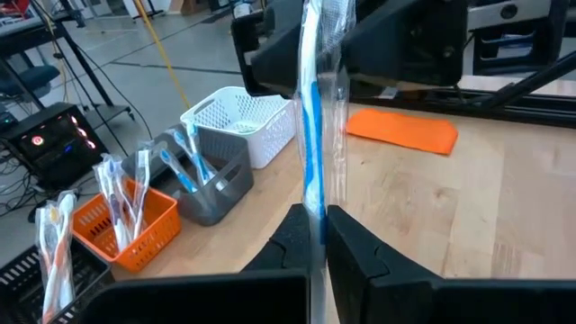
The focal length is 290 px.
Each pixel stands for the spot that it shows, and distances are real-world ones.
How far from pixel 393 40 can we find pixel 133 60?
5.316 meters

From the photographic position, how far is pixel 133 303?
0.036 meters

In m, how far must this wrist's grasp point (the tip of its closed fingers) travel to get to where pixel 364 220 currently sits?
0.317

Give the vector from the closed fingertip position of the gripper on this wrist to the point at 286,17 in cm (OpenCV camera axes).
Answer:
(-1.2, -9.7, 4.4)

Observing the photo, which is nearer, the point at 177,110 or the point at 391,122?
the point at 391,122

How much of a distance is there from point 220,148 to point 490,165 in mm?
446

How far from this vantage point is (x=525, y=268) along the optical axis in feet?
1.042

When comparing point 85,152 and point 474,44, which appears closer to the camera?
point 474,44

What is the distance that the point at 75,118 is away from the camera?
7.178 ft

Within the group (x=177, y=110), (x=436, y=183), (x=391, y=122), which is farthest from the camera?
(x=177, y=110)

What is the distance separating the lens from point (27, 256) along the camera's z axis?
0.404 metres

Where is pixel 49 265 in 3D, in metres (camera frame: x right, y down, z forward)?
(-0.309, 0.130, 0.371)

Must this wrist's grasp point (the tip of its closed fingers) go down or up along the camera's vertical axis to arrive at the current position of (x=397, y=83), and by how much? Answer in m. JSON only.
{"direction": "up", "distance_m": 0.056}

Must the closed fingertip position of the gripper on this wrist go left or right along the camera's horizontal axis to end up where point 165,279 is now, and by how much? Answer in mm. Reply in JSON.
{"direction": "left", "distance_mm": 26}

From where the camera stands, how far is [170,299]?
0.036 meters

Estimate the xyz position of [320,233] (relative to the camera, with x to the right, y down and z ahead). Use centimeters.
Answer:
(0.9, 2.1, 9.1)

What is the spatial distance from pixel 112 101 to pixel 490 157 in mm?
3617

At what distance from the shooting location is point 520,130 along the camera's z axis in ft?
1.619

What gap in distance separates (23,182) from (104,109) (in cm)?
100.6

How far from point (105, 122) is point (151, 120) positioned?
38.8 cm

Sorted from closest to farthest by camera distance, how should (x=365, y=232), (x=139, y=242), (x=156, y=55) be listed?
1. (x=365, y=232)
2. (x=139, y=242)
3. (x=156, y=55)

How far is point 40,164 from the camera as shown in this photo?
6.651ft

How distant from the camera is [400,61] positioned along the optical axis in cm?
12.8

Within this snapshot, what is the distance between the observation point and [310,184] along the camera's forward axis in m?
0.097

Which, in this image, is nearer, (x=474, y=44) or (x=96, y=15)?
(x=474, y=44)

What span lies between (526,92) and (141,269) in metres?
0.664

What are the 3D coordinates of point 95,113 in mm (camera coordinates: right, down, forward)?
(-1914, -504, 2841)
